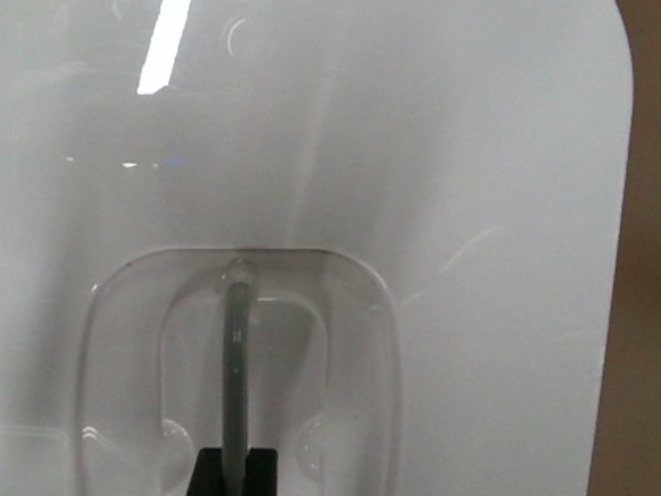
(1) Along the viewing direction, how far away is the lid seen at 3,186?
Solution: 18.0 centimeters
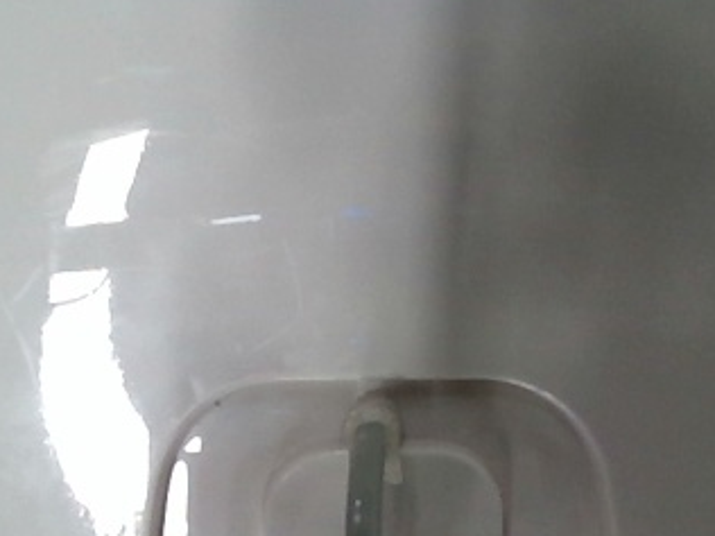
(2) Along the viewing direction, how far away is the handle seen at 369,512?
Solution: 16.9 centimeters
